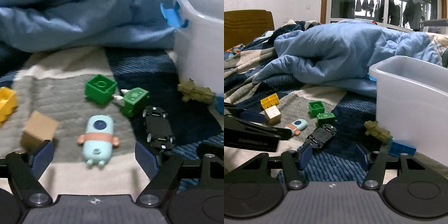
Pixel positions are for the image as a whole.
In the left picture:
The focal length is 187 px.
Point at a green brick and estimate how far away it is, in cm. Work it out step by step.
Location: (101, 88)
Opposite edges: (86, 82), (112, 95)
Size in pixels = √((112 − 86)² + (95 − 82)²) = 29 px
Physical size ≈ 3.7 cm
Depth = focal length × physical size ÷ size in pixels = 187 × 3.7 ÷ 29 = 23.9 cm
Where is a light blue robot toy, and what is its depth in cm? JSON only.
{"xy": [99, 140], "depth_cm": 18.7}
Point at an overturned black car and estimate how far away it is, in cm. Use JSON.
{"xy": [159, 131], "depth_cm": 19.0}
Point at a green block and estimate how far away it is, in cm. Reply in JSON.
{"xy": [134, 102], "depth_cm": 21.6}
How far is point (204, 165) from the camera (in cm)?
7.6
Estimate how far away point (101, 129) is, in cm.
19.8
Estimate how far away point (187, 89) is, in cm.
24.8
